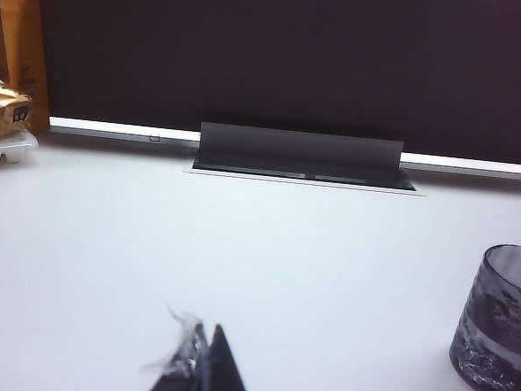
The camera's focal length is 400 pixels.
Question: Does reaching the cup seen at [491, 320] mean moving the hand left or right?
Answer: Right.

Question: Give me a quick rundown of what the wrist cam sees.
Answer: A white tabletop, mostly empty, with a dark panel or screen along the back and a grey bracket-like piece in front of it. A dark translucent tumbler is at the right edge, and some brown and gold packaging is at the far left. Dark pointed tips, probably the gripper's, show at the bottom.

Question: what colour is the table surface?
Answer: White, slightly bluish

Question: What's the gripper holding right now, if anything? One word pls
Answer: Nothing

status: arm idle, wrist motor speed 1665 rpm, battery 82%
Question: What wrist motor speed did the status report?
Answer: The wrist motor speed was reported as 1665 rpm.

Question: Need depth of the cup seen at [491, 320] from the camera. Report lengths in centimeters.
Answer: 29.3 cm.

